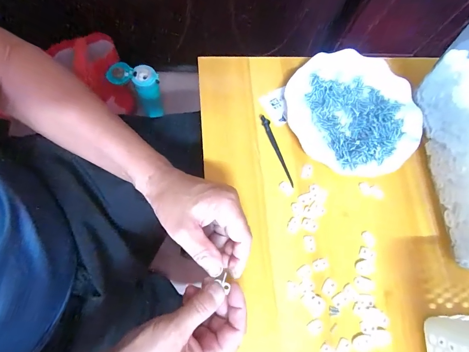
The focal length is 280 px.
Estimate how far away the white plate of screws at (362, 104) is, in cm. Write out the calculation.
Edge pixels: (286, 114), (422, 114)
Actual size ≈ 18.9 cm
Size in pixels = 422 − 286 = 136 px
Depth = focal length × actual size / size in pixels = 280 × 18.9 / 136 = 38.9 cm
